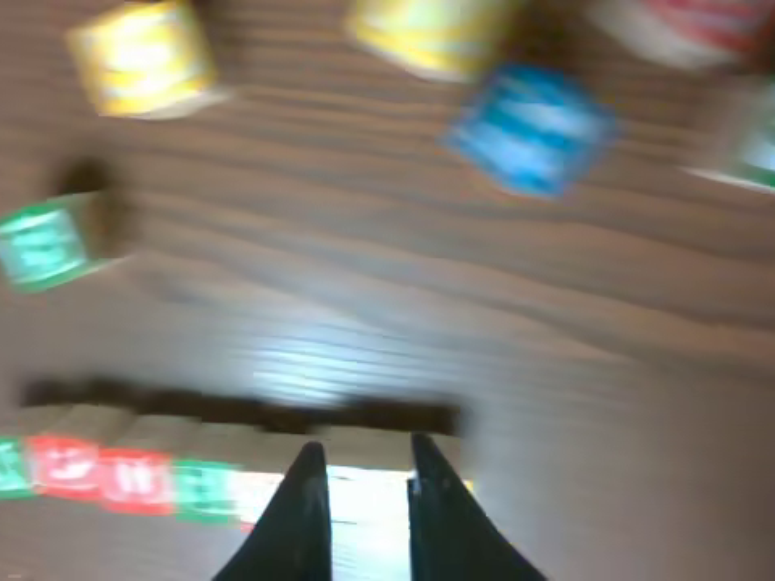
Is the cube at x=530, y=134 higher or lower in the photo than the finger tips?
In the photo, the cube at x=530, y=134 appears higher than the finger tips.

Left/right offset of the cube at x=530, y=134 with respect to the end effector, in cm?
Approximately 5.4 centimeters to the right.

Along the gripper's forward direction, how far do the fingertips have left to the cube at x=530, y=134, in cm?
9.3 centimeters forward.

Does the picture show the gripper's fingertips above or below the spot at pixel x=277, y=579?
In the picture, the gripper's fingertips are above the spot at pixel x=277, y=579.

